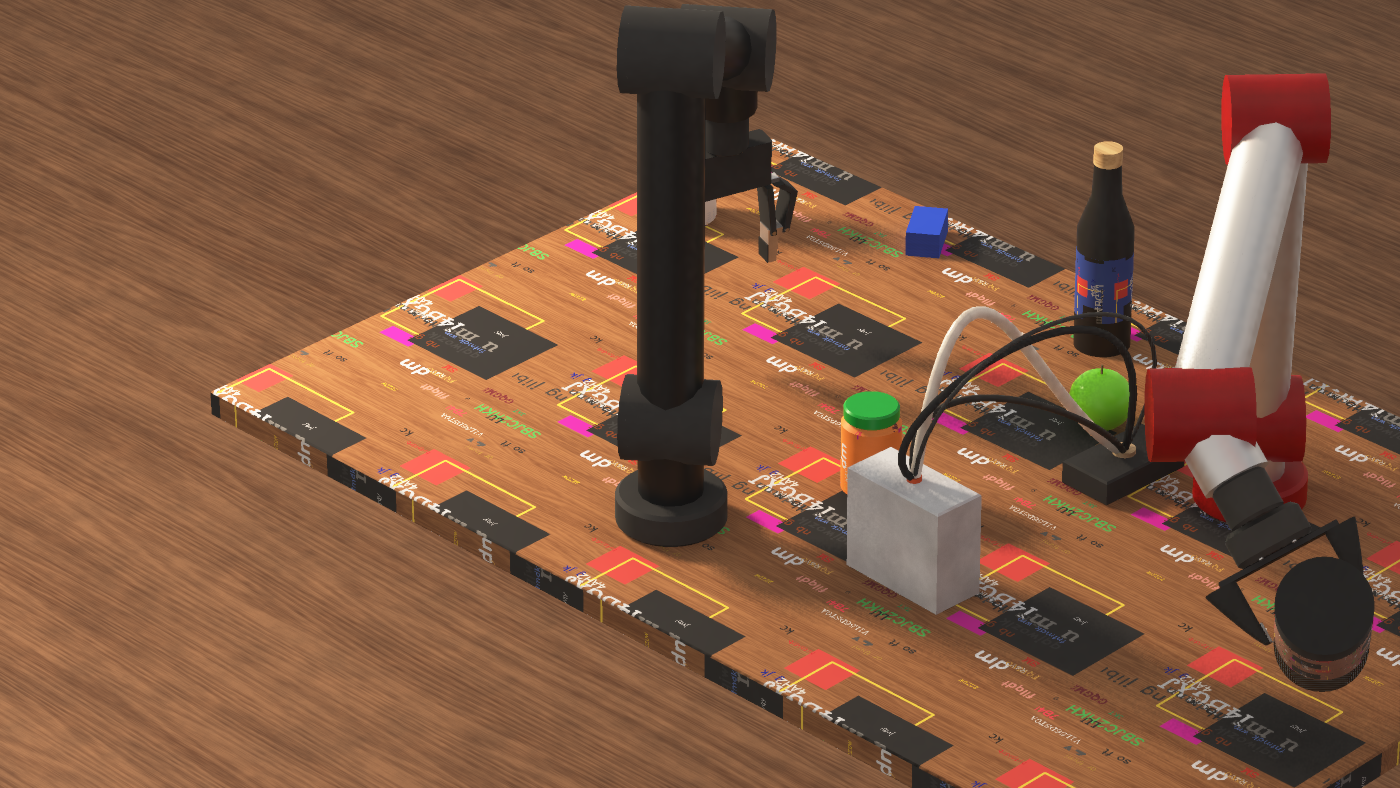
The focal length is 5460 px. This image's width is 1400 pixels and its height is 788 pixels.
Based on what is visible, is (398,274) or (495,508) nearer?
(495,508)

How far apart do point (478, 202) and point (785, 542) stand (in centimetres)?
243.9

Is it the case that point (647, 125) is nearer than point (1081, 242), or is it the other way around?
point (647, 125)

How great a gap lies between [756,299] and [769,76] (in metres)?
0.360

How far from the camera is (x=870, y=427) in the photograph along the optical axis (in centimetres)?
542.0

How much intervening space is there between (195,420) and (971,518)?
2187mm

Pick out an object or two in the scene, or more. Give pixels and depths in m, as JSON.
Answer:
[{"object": "bottle", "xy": [1104, 256], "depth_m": 5.661}]

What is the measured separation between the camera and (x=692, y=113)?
5216 mm

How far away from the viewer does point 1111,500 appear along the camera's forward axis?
5458mm

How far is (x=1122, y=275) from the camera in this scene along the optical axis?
18.628 feet

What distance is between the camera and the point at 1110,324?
18.706ft

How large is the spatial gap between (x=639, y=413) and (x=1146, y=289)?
229.7 centimetres

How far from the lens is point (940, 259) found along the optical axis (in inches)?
232.66

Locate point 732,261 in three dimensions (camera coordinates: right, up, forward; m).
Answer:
(0.035, 0.143, 5.909)

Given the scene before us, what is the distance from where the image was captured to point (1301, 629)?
4821mm

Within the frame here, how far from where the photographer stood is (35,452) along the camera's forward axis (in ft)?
23.518

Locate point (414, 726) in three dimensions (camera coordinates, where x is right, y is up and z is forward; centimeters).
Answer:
(-34.5, -40.2, 659.5)

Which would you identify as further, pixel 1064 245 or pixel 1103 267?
pixel 1064 245
